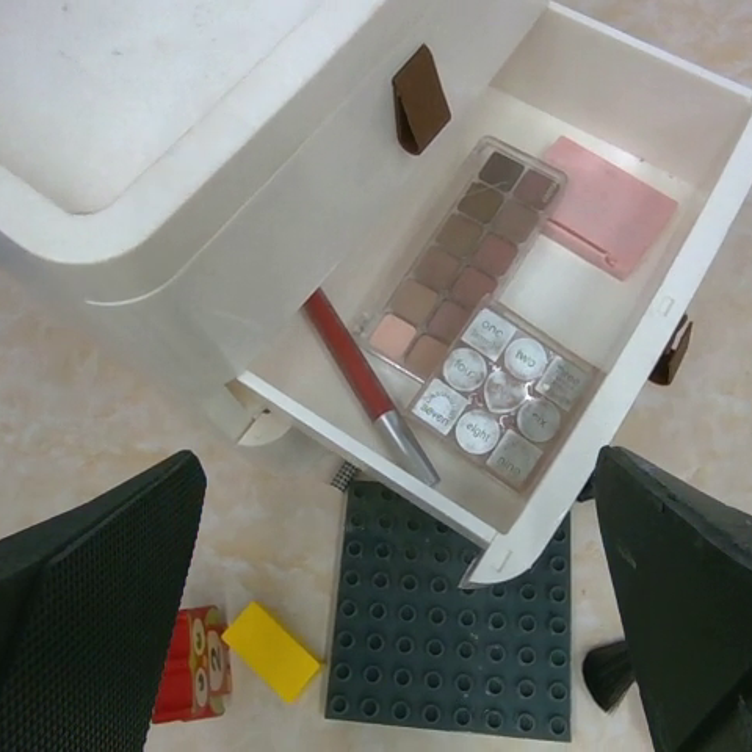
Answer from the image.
the yellow brick L/R of the jaws: left
the yellow brick offset from the jaw tips along pointing direction: 4.0 centimeters
